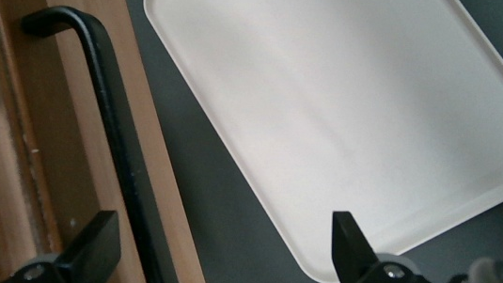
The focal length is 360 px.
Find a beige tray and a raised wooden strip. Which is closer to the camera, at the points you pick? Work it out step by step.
Beige tray: at (343, 65), depth ≈ 37.2 cm
Raised wooden strip: at (34, 112), depth ≈ 13.6 cm
Depths: 13.6 < 37.2
Closer to the camera: raised wooden strip
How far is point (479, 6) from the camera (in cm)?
34.5
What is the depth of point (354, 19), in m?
0.37
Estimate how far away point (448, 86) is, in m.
0.35
